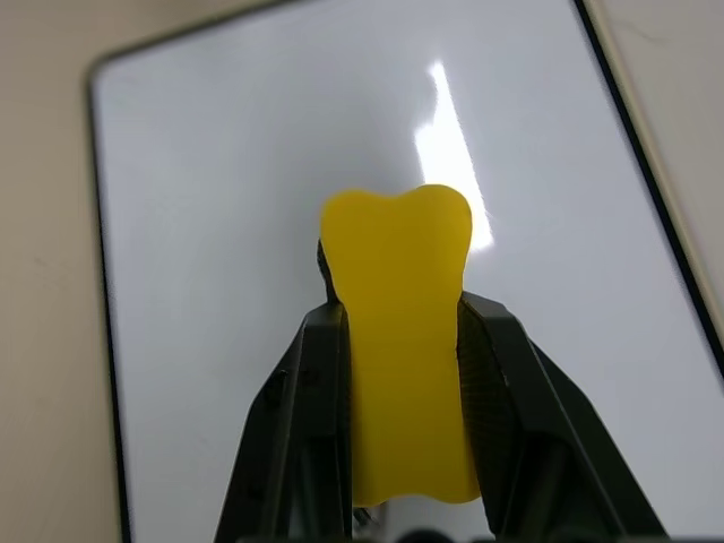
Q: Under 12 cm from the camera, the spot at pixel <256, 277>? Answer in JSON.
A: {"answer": false}
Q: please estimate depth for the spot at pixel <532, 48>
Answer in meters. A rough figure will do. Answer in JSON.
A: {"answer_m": 0.16}
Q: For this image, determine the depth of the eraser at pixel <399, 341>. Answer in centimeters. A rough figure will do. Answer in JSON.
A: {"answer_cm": 9}
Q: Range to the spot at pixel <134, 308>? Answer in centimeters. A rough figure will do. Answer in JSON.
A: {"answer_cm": 16}
